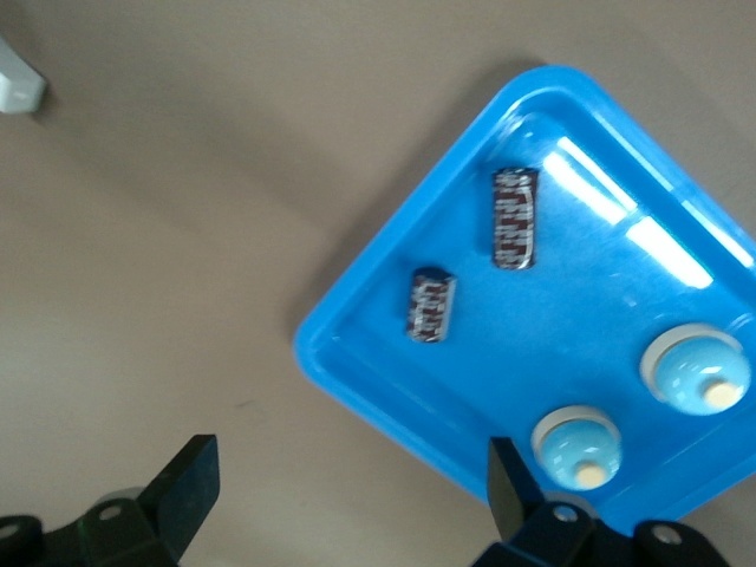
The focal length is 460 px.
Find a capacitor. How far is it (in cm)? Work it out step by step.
Pixel: (431, 305)
Edges: (426, 341), (434, 268)
Size in the image = sqrt((434 - 426)^2 + (341 - 268)^2) = 73 px
Physical size ≈ 5.0 cm
Distance = focal length * physical size / size in the image = 460 * 5.0 / 73 = 31.5 cm
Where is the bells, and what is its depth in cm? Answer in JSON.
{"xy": [577, 445], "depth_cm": 33.9}
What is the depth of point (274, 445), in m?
0.40
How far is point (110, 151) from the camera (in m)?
0.31
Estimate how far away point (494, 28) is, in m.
0.27
